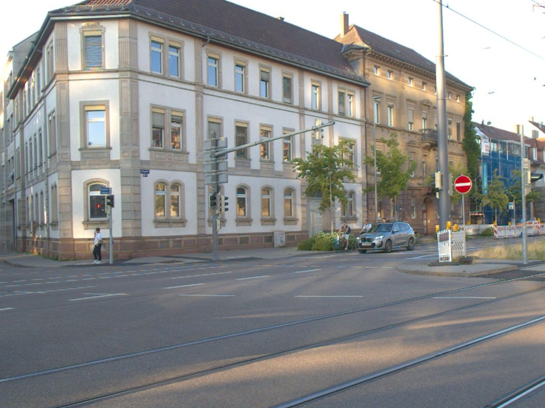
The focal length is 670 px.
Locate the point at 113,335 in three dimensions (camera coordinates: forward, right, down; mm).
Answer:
(9770, -2275, 1802)

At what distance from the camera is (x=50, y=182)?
130ft

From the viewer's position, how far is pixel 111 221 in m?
32.8

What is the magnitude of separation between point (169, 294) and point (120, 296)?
1.25 m

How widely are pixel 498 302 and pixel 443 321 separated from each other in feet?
8.57

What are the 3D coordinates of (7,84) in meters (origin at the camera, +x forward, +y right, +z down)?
(62.65, -23.98, -10.31)

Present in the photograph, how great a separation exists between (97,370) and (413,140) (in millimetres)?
55320

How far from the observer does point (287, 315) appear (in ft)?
36.7

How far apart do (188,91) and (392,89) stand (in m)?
24.7

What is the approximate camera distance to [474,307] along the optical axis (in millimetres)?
11387

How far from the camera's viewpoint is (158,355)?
316 inches

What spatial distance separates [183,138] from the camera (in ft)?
125

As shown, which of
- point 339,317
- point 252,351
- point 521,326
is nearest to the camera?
point 252,351

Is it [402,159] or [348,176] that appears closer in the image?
[348,176]

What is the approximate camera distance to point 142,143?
35.8m

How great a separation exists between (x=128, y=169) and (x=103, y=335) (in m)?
26.2

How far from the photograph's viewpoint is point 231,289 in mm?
16678

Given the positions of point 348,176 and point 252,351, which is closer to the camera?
point 252,351

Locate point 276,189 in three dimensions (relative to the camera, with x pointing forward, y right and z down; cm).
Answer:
(4470, 27, -93)

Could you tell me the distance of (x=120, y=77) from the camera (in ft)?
116

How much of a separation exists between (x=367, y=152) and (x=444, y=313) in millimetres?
43748

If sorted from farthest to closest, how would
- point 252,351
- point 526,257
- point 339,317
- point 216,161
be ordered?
point 216,161, point 526,257, point 339,317, point 252,351

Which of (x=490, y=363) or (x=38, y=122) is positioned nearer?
(x=490, y=363)
